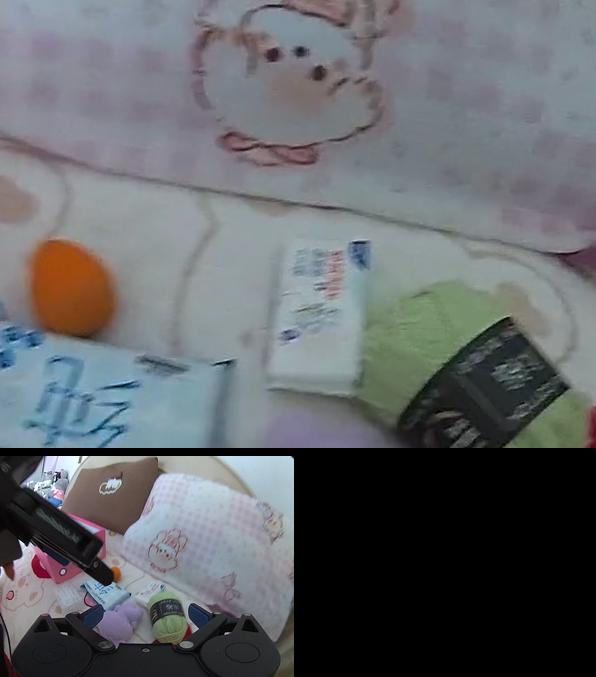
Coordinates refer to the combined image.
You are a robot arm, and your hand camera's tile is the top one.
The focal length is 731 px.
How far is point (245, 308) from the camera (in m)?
0.364
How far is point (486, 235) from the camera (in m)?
0.418
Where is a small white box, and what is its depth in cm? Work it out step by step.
Pixel: (317, 314)
Edges: (271, 311), (365, 320)
Apparent size = √((365 − 271)² + (320 − 311)²) = 94 px
True size ≈ 4.5 cm
Distance from the camera = focal length × true size / apparent size = 731 × 4.5 / 94 = 35.0 cm
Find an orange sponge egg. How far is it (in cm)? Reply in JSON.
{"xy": [69, 290], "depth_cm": 31.3}
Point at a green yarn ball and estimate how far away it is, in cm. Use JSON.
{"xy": [478, 402], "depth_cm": 29.5}
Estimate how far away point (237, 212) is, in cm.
39.0
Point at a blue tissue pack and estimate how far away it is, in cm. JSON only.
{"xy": [84, 422], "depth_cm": 29.7}
